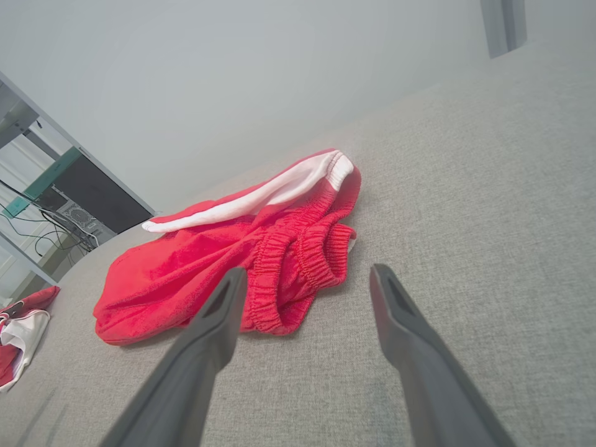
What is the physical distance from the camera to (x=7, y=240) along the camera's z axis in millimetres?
1130

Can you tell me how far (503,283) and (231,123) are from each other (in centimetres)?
62.2

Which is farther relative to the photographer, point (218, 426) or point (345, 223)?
point (345, 223)

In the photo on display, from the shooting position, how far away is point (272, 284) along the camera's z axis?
0.610 ft

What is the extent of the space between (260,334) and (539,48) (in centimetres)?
36.1

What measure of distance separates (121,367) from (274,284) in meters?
0.205

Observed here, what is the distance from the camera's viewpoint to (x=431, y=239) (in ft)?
0.630

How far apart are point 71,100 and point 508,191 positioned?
834 mm

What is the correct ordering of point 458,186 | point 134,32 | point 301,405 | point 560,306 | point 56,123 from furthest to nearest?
point 56,123 → point 134,32 → point 458,186 → point 301,405 → point 560,306

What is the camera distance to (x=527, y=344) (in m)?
0.131

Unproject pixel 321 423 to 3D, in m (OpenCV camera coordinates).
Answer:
(0.012, 0.104, 0.158)

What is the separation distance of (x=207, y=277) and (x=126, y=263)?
153 mm

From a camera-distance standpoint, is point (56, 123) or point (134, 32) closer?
point (134, 32)

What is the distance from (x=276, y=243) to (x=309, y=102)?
491 mm

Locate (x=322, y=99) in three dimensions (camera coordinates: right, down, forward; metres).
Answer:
(0.049, -0.248, 0.605)

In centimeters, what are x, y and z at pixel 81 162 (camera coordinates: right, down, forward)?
(-83.9, -23.7, 118.2)

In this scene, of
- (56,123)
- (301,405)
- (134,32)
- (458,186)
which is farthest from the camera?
(56,123)

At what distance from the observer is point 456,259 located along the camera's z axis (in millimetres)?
174

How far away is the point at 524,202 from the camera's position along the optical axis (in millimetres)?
175

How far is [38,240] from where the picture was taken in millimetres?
1433

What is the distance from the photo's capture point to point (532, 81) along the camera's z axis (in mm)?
248

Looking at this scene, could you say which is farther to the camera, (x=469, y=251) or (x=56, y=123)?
(x=56, y=123)

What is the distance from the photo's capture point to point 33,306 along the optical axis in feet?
1.487
